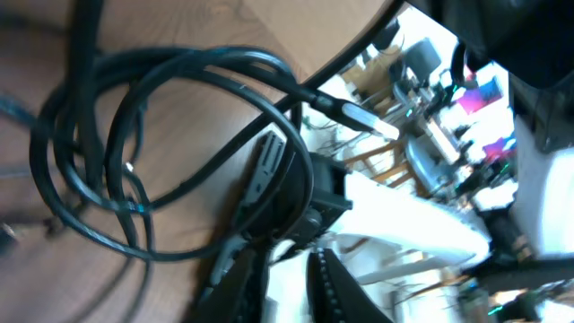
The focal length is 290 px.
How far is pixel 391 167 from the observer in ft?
6.632

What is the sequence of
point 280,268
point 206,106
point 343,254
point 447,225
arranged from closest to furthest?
1. point 447,225
2. point 280,268
3. point 206,106
4. point 343,254

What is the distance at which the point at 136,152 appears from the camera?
339 millimetres

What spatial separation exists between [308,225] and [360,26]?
1.974ft

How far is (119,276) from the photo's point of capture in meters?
0.275

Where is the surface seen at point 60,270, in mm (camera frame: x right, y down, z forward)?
(-194, 92, 244)

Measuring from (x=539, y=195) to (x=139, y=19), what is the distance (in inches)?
21.65

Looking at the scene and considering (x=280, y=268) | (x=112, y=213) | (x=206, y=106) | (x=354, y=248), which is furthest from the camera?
(x=354, y=248)

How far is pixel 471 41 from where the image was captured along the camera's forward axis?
0.104 m

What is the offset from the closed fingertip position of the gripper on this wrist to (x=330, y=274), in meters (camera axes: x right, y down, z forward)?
(0.012, -0.005, -0.021)

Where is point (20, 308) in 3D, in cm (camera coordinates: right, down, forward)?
(-20.3, 11.0, 21.8)

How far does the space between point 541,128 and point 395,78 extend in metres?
3.463

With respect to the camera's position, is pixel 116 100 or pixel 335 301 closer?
pixel 335 301

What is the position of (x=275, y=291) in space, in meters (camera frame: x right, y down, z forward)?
(-0.019, 0.179, 0.403)

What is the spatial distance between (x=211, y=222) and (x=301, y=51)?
576mm

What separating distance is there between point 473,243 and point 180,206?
0.355 metres

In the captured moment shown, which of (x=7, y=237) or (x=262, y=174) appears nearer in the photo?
(x=7, y=237)

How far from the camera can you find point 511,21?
97mm

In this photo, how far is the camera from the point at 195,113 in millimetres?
440

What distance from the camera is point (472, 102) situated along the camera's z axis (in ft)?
8.162

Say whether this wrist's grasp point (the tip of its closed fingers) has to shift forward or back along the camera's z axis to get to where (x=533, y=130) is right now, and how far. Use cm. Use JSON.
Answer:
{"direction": "forward", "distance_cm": 13.2}

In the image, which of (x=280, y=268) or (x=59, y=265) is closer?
(x=59, y=265)

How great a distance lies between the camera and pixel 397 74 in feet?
11.015

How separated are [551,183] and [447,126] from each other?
2.073 metres

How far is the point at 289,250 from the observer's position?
396mm

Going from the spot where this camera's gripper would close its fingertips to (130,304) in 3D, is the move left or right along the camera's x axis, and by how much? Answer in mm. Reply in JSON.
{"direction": "left", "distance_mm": 149}

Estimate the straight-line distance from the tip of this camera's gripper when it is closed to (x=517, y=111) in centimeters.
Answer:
25.3
